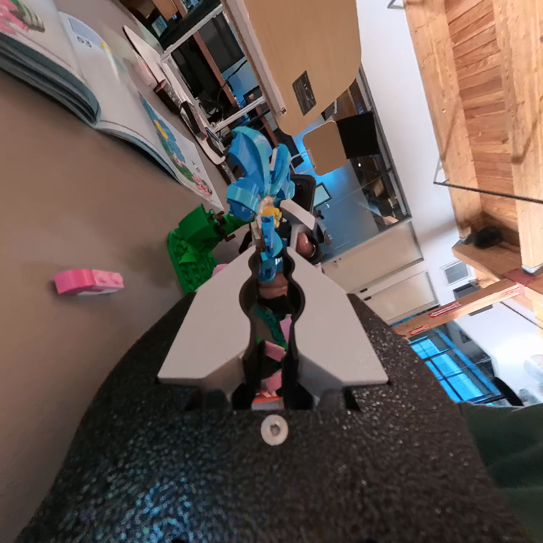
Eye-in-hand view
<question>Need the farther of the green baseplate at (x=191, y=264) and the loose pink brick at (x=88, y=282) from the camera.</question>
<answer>the green baseplate</answer>
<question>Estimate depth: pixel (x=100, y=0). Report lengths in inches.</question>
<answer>12.3 inches</answer>
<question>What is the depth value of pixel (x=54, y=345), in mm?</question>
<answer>85 millimetres</answer>
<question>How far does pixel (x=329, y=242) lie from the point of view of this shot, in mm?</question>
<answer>4305 millimetres</answer>
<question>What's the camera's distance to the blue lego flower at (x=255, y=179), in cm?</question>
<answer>14.2 centimetres</answer>
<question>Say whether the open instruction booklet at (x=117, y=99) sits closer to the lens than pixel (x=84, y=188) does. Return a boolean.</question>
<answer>false</answer>
